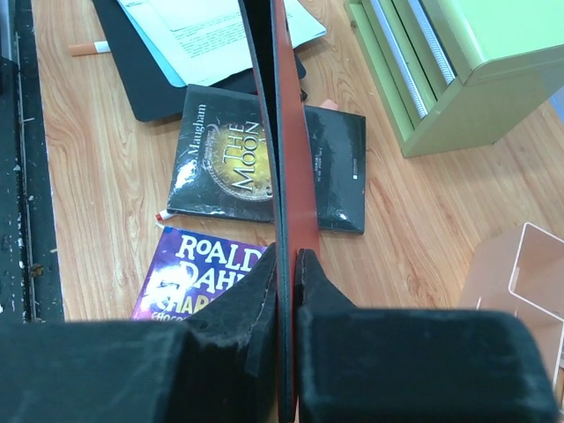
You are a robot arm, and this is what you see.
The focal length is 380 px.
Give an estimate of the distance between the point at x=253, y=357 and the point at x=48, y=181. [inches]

17

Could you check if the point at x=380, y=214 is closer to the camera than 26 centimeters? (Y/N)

N.

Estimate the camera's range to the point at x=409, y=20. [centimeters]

45

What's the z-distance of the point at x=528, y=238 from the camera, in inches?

15

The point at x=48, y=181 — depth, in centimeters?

43

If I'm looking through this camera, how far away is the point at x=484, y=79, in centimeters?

36

